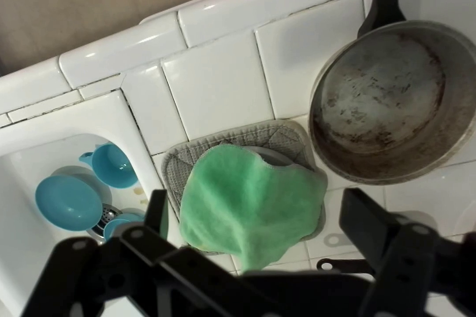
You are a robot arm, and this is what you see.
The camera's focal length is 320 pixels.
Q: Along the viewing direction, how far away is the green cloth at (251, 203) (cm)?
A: The camera is 37.3 centimeters from the green cloth at (251, 203).
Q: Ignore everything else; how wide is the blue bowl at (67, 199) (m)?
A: Somewhere near 0.144 meters.
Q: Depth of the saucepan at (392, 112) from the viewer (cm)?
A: 36.5 centimeters, roughly.
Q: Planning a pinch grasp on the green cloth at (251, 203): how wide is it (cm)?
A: About 17.5 centimeters.
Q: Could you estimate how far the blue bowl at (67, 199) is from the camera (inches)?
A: 27.3 inches from the camera.
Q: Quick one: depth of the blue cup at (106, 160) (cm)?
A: Roughly 61.8 centimeters from the viewpoint.
